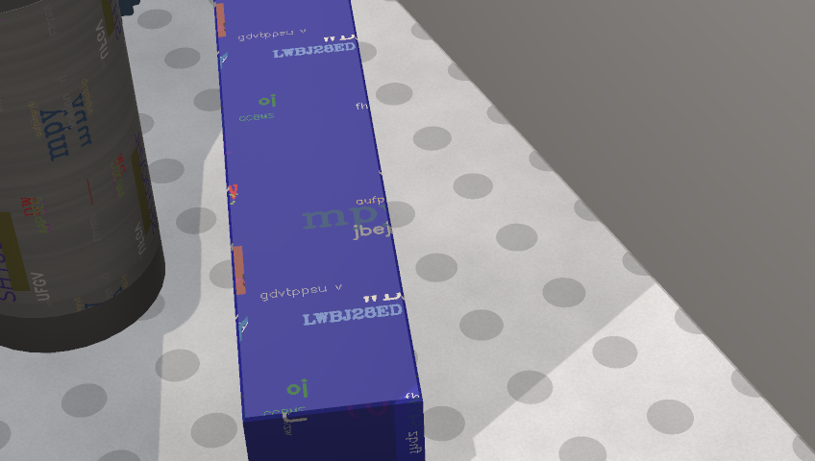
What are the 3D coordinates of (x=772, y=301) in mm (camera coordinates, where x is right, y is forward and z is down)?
(210, 944, 41)

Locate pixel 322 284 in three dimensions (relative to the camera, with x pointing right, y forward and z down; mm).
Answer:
(-24, 456, 15)

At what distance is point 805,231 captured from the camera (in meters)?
0.888

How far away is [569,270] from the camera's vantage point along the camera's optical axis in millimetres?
515

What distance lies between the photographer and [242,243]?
47.0cm

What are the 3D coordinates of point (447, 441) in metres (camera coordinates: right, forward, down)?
(0.011, 0.464, 0.060)

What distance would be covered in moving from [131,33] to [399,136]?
0.122 meters

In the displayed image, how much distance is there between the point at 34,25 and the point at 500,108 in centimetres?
80.2

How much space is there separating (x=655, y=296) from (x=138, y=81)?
211 mm

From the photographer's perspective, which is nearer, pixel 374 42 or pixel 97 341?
pixel 97 341

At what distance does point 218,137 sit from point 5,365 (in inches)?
4.74

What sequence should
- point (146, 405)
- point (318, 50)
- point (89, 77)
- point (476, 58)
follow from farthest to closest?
point (476, 58), point (318, 50), point (146, 405), point (89, 77)

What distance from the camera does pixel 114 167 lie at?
1.534 feet

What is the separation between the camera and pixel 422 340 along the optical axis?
494 millimetres

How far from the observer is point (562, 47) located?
1.080 metres

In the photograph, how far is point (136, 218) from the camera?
0.487 meters

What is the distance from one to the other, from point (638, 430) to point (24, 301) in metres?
0.182

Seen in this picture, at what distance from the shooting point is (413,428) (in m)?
0.430

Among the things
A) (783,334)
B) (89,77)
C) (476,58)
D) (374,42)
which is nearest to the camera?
(89,77)

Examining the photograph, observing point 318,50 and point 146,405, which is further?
point 318,50

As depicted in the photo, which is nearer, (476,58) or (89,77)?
(89,77)

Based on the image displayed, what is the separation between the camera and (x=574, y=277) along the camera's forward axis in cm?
51.3

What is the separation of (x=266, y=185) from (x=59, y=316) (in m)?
0.073
